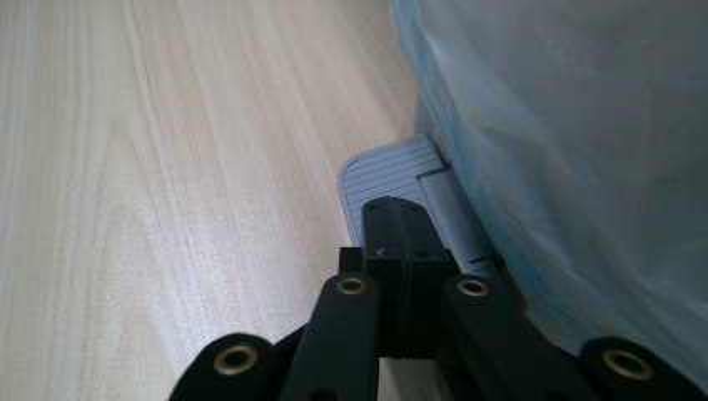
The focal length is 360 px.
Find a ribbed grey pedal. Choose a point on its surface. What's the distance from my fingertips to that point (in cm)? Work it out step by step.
Where the fingertips would meet: at (382, 221), depth ≈ 11.2 cm
Ribbed grey pedal: at (379, 172), depth ≈ 11.1 cm
Ahead = object depth − fingertip depth = 11.1 − 11.2 = -0.1 cm
Right of the fingertips ≈ -0.1 cm
Down from the fingertips ≈ -1.5 cm
Distance = √(ahead² + right² + down²) = √((-0.1)² + (-0.1)² + (-1.5)²) = 1.5 cm
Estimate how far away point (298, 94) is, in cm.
16.3
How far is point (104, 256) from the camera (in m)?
0.123
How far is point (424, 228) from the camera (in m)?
0.084
